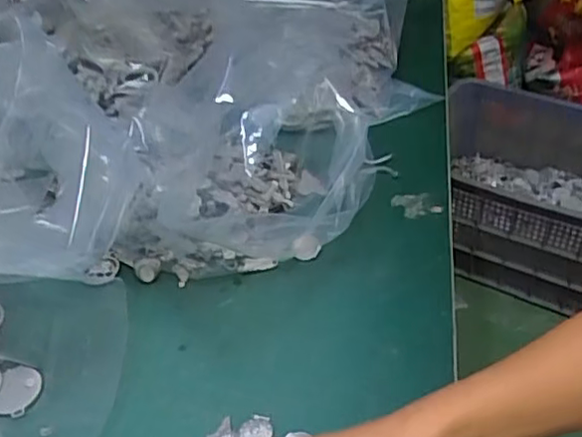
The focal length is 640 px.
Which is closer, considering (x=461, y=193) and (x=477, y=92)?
(x=461, y=193)

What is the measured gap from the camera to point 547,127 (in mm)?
1496

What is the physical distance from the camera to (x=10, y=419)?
1.568ft

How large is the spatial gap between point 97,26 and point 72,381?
349 mm

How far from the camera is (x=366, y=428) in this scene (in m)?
0.353

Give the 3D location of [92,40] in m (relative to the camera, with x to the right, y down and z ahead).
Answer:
(-0.194, -0.173, 0.658)

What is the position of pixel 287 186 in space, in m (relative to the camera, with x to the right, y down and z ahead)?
(-0.003, -0.028, 0.593)

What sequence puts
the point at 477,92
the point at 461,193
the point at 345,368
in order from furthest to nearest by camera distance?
the point at 477,92 > the point at 461,193 > the point at 345,368

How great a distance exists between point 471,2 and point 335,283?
4.723 feet

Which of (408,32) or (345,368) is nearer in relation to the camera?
(345,368)

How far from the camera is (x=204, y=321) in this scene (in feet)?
1.723

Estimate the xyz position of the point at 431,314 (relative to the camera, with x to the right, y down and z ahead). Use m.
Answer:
(0.111, 0.076, 0.501)

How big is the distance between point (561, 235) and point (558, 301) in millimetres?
205

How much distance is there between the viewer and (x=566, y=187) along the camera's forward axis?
1.460 meters

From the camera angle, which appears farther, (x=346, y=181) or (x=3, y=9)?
(x=3, y=9)

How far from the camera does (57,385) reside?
491 mm

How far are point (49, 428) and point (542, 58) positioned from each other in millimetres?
1700

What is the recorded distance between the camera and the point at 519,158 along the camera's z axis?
155.2 cm

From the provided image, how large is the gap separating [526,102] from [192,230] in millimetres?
1215

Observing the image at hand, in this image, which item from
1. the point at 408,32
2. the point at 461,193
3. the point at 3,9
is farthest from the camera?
the point at 461,193

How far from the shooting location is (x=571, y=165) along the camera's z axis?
1.487 meters

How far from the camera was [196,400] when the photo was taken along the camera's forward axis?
1.551ft

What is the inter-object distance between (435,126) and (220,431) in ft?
1.406
